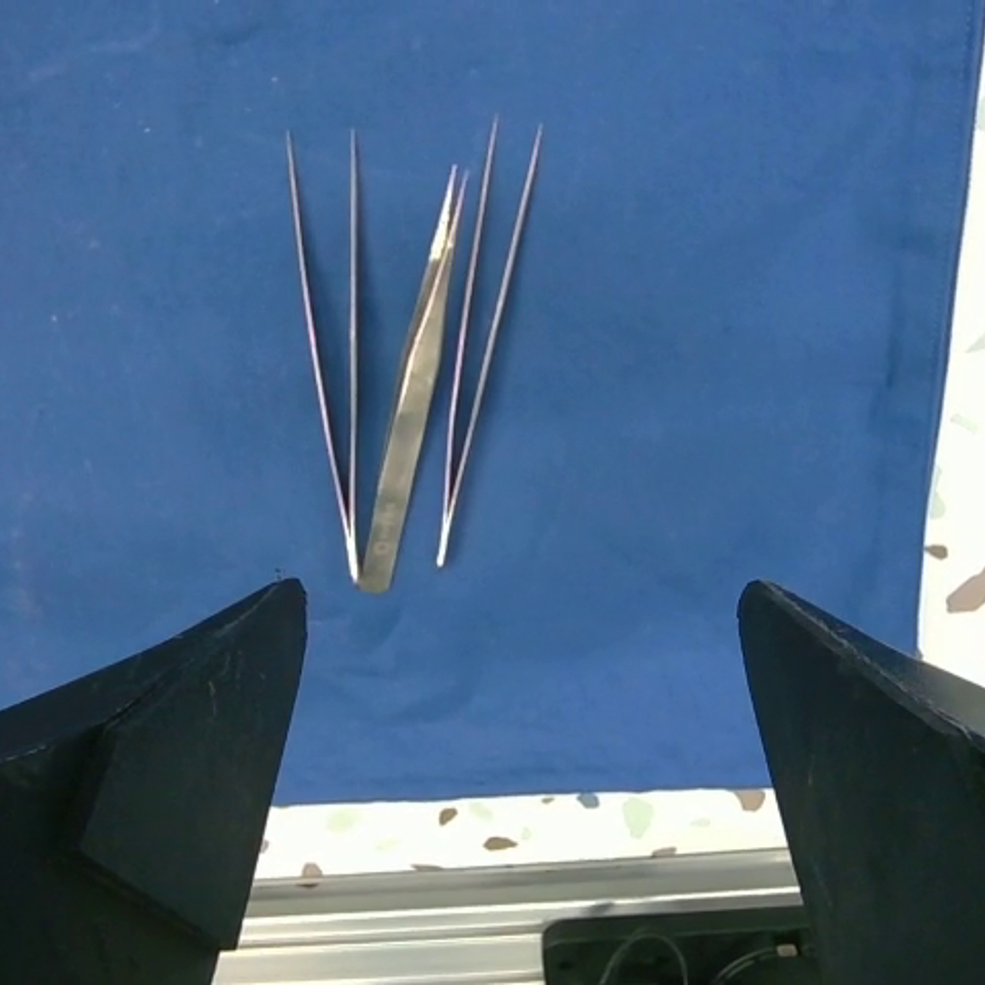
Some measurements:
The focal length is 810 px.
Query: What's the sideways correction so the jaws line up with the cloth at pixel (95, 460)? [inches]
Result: From here, 5.2 inches to the left.
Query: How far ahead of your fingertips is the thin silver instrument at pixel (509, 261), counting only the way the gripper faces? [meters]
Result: The thin silver instrument at pixel (509, 261) is 0.114 meters ahead.
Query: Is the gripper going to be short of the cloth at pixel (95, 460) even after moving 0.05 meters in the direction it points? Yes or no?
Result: Yes
